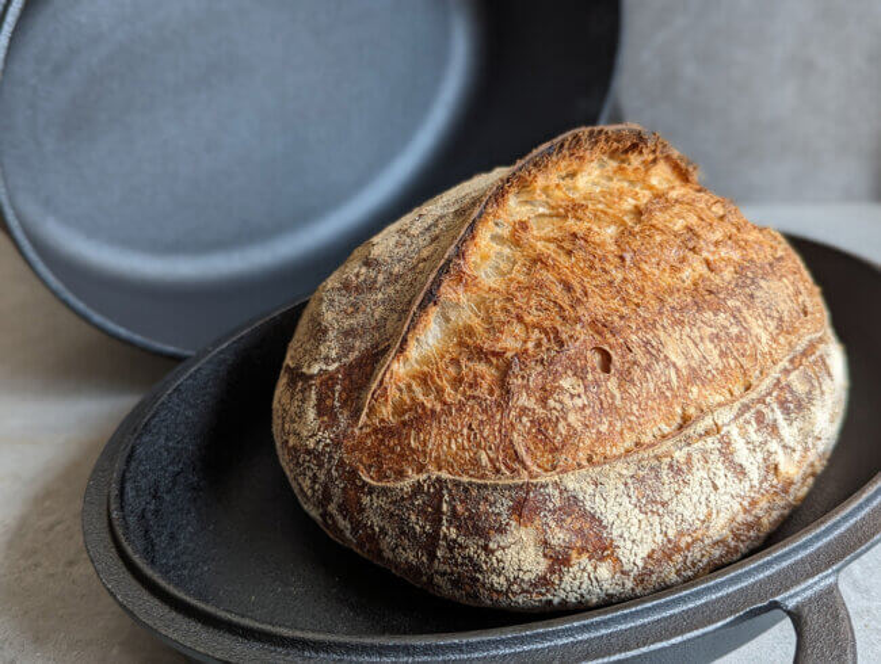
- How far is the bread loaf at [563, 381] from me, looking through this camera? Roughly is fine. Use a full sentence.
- Along the camera's viewing axis, the bread loaf at [563, 381] is 50cm out.
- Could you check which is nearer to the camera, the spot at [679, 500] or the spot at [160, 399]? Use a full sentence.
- Checking the spot at [679, 500] against the spot at [160, 399], the one with less depth is the spot at [679, 500].
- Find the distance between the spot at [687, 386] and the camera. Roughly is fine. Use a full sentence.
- The camera sees the spot at [687, 386] at a depth of 51cm.
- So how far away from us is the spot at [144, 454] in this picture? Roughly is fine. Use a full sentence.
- The distance from the camera to the spot at [144, 454] is 58cm.
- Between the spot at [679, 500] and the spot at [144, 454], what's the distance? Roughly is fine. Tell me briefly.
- The spot at [679, 500] and the spot at [144, 454] are 23cm apart.
